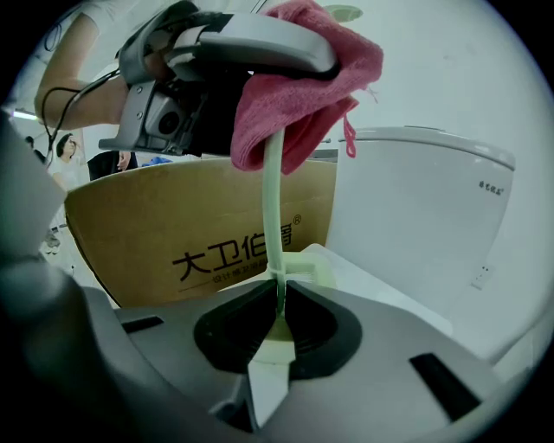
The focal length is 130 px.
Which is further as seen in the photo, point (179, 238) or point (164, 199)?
point (179, 238)

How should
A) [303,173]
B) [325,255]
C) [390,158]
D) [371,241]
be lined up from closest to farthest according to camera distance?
[390,158]
[371,241]
[325,255]
[303,173]

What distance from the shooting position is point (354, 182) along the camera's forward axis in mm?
260

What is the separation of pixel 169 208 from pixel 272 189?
0.263 meters

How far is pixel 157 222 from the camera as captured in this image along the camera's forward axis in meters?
0.222

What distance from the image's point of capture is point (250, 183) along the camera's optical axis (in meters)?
0.303

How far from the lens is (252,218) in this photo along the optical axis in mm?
342

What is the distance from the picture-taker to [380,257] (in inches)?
9.17

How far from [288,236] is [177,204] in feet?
1.069

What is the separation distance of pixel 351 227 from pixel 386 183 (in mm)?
126

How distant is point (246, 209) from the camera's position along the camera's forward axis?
1.063 ft

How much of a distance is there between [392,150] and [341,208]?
0.168m

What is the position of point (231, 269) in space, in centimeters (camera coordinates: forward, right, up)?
(35.8, -13.7, -15.2)

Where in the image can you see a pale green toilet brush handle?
(273, 216)

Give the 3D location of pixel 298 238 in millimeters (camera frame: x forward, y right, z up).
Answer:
(452, 71, -71)

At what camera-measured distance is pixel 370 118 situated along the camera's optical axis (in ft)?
1.142

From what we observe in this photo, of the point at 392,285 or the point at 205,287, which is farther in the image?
the point at 205,287

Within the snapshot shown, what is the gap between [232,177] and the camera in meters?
0.275

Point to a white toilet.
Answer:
(423,216)
